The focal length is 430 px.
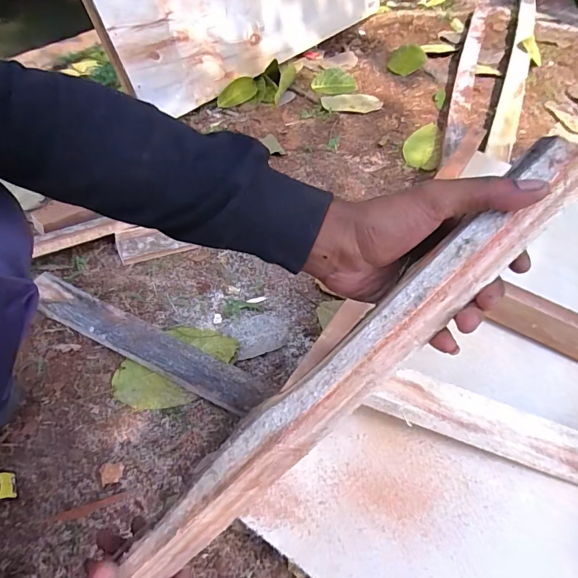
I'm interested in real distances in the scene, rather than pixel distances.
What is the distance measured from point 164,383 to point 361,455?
30.4cm

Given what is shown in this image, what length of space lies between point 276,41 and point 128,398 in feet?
3.894

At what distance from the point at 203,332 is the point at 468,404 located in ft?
1.328

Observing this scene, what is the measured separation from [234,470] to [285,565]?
31.0 cm

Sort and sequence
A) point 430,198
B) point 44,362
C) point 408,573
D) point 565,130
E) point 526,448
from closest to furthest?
1. point 430,198
2. point 408,573
3. point 526,448
4. point 44,362
5. point 565,130

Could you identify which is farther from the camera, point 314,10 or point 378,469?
point 314,10

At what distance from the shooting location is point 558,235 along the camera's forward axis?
2.956 feet

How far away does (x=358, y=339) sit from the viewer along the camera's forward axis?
28.0 centimetres

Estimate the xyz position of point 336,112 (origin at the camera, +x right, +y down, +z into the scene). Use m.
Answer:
(0.135, -0.520, 1.242)

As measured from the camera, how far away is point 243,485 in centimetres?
30.1

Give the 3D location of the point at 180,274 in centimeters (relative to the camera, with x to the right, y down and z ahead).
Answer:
(-20.6, -2.8, 79.2)

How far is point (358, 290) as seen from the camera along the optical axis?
308 mm

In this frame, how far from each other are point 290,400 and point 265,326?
449 mm

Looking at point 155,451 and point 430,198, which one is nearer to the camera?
point 430,198

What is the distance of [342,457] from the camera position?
56.4 centimetres

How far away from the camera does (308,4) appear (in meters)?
1.335

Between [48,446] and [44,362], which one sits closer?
[48,446]

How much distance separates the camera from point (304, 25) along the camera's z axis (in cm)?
137.6

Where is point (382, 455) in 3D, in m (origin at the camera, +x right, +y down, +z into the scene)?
(0.119, 0.215, 0.573)

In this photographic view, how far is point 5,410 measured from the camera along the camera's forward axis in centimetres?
58.5

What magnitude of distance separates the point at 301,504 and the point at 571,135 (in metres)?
1.283

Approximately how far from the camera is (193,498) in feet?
0.980

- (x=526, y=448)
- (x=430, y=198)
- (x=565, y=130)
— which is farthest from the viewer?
(x=565, y=130)
